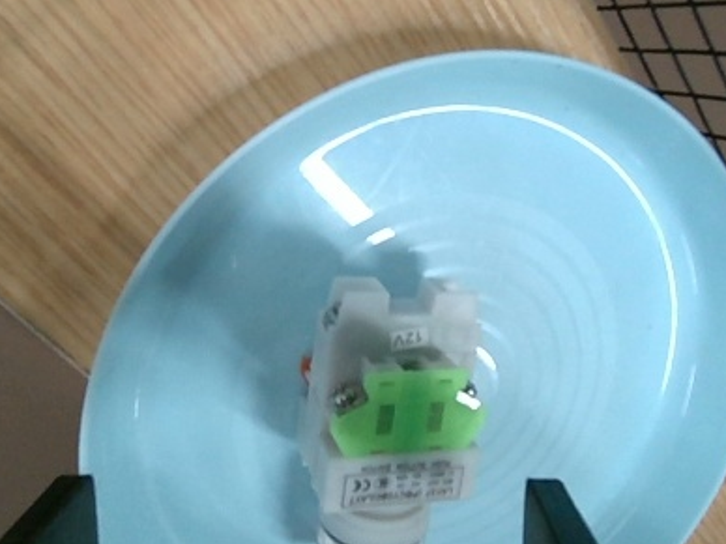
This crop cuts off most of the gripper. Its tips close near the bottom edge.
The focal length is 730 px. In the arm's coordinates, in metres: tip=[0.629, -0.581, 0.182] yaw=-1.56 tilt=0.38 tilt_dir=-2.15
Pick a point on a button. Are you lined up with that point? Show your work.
Button: pixel (397, 434)
Spot straight below the gripper: (285, 460)
Offset right in the image ≈ 0.018 m
Offset up in the image ≈ 0.022 m
Image right, in the arm's axes = (cos(yaw), sin(yaw)) = (cos(-1.56), sin(-1.56)) = (0.011, -1.000)
Image up, in the arm's axes = (-sin(yaw), cos(yaw)) = (1.000, 0.011)
Move = offset right · image right + offset up · image up = 0.018 · (0.011, -1.000) + 0.022 · (1.000, 0.011) = (0.022, -0.018) m
Target = tip + move = (0.629, -0.581) + (0.022, -0.018) = (0.651, -0.599) m
Distance to move = √(0.022² + (-0.018)²) = 0.028 m
Lined up (within 0.02 m)? 0.028 ≥ 0.02, so no
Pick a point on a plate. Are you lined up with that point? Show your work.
Plate: pixel (594, 257)
Spot straight below the gripper: (285, 460)
Offset right in the image ≈ 0.087 m
Offset up in the image ≈ 0.045 m
Image right, in the arm's axes = (cos(yaw), sin(yaw)) = (cos(-1.56), sin(-1.56)) = (0.011, -1.000)
Image up, in the arm's axes = (-sin(yaw), cos(yaw)) = (1.000, 0.011)
Move = offset right · image right + offset up · image up = 0.087 · (0.011, -1.000) + 0.045 · (1.000, 0.011) = (0.046, -0.087) m
Target = tip + move = (0.629, -0.581) + (0.046, -0.087) = (0.675, -0.668) m
Distance to move = √(0.046² + (-0.087)²) = 0.098 m
Lined up (within 0.02 m)? 0.098 ≥ 0.02, so no
